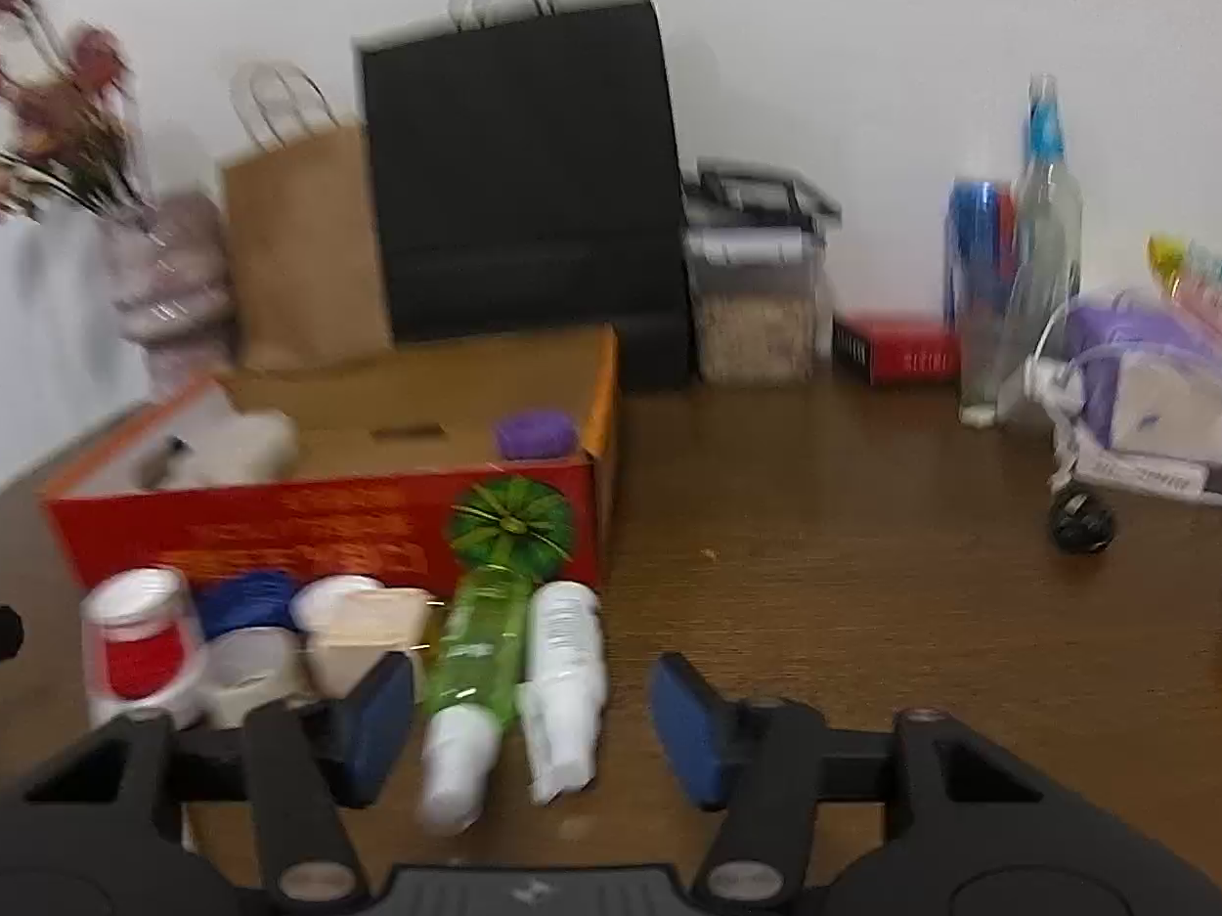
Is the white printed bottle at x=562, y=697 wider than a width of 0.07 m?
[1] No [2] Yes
[1] No
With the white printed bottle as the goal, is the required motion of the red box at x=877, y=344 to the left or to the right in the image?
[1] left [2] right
[1] left
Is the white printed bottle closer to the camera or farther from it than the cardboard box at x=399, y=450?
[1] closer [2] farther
[1] closer
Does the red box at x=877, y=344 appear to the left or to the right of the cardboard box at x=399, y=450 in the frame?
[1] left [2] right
[2] right
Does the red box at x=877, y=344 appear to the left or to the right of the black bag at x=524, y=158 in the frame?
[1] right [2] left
[1] right
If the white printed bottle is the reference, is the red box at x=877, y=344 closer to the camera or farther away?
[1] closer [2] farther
[2] farther
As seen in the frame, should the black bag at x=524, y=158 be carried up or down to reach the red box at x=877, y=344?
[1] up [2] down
[2] down
